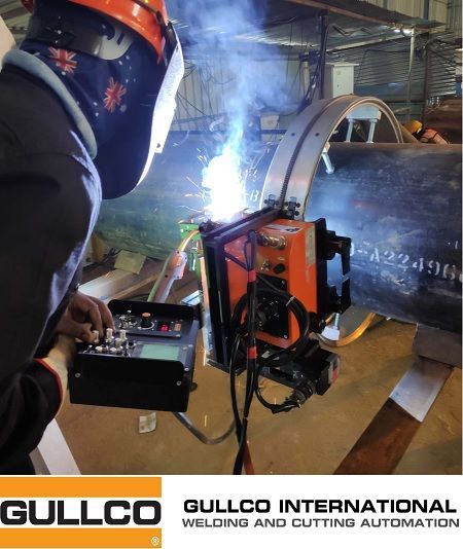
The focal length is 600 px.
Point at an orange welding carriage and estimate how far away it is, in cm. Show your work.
Pixel: (281, 272)
Opposite edges: (278, 346), (281, 219)
Size in pixels = √((281 - 278)² + (346 - 219)²) = 127 px
Real size ≈ 27.8 cm
Depth = focal length × real size / size in pixels = 600 × 27.8 / 127 = 131.3 cm
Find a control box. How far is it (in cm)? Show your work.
Pixel: (139, 359)
Opposite edges: (70, 398), (198, 325)
Size in pixels = √((198 - 70)² + (398 - 325)²) = 147 px
Real size ≈ 34.5 cm
Depth = focal length × real size / size in pixels = 600 × 34.5 / 147 = 140.8 cm
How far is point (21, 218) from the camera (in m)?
1.034
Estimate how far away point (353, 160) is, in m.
1.500
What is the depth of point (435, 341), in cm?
140.9
